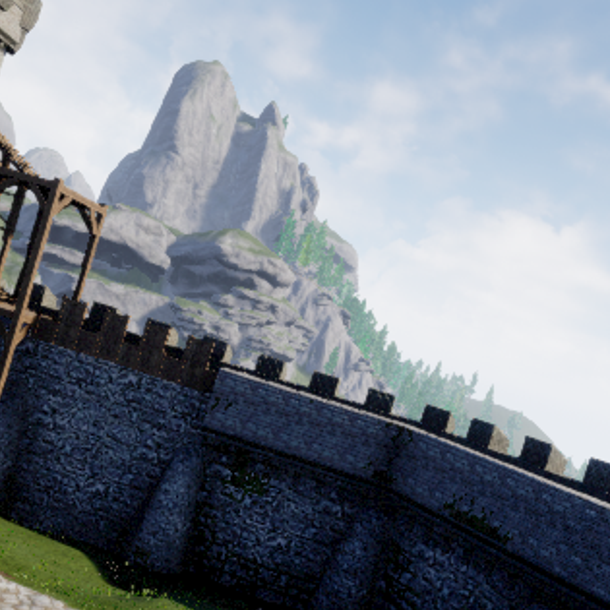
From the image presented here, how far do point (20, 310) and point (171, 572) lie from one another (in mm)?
12813

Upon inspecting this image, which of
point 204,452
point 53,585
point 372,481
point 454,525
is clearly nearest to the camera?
point 53,585

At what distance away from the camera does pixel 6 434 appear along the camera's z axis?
27765 mm

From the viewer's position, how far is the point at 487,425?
26.6 metres

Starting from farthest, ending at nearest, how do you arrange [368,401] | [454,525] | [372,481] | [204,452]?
1. [368,401]
2. [204,452]
3. [372,481]
4. [454,525]

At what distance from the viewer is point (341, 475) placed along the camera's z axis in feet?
82.7

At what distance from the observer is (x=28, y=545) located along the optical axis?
22752mm

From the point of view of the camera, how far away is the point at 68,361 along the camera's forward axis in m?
28.4

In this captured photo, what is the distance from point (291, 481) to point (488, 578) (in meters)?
9.25

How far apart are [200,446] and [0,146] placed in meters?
17.0

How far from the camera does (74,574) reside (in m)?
22.2

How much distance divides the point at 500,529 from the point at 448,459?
11.2 ft

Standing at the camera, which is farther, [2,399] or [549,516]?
[2,399]

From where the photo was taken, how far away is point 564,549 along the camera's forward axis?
58.5ft

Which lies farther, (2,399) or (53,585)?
(2,399)

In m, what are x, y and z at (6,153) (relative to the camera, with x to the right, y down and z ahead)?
(-13.70, -6.73, 31.20)

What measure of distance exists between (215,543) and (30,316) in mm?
12792

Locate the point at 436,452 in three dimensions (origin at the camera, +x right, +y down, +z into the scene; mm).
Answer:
(5127, 5769, 23004)

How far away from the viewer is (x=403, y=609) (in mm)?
22569

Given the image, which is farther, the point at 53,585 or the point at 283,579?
the point at 283,579

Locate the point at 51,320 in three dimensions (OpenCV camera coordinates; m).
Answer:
(-11.12, 0.93, 28.68)

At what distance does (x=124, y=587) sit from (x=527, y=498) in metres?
15.1

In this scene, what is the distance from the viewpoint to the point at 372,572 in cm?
2389
